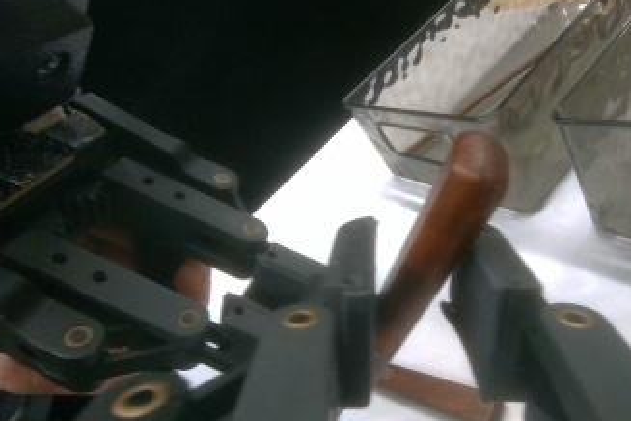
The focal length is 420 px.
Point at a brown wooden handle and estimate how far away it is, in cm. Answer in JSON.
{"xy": [467, 192], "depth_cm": 7.1}
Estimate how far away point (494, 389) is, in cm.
7.8
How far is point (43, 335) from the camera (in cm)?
8.9
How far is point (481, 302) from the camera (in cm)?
7.9
